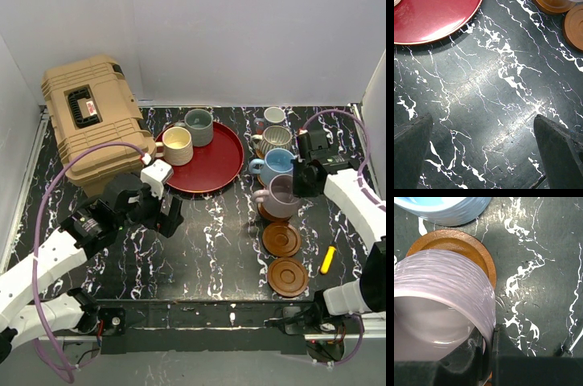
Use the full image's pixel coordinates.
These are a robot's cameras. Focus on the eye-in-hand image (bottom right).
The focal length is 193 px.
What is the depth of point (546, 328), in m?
0.275
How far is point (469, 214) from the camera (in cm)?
17.4
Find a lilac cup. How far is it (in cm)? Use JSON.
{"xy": [423, 295], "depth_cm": 9.6}
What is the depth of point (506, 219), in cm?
22.1
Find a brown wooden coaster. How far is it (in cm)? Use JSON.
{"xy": [482, 255], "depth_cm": 22.3}
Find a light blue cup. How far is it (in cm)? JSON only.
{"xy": [444, 208], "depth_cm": 13.1}
